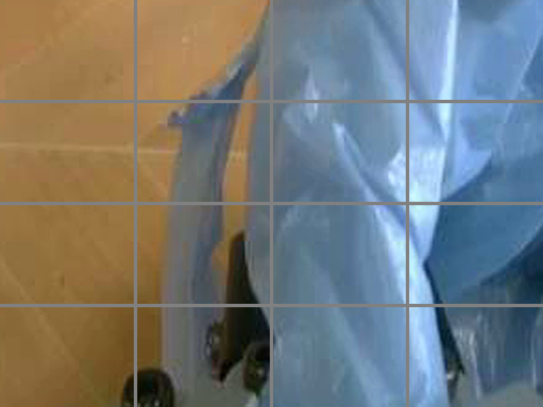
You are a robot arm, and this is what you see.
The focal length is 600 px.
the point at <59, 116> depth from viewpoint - 22.3 inches.
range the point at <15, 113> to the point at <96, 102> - 3.0 inches.
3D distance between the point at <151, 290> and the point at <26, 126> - 7.1 inches.
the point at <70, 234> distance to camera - 20.1 inches.
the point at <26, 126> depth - 21.9 inches.
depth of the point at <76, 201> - 20.8 inches.
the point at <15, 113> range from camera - 22.1 inches.
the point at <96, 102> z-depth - 22.8 inches.
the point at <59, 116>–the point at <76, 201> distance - 3.1 inches.
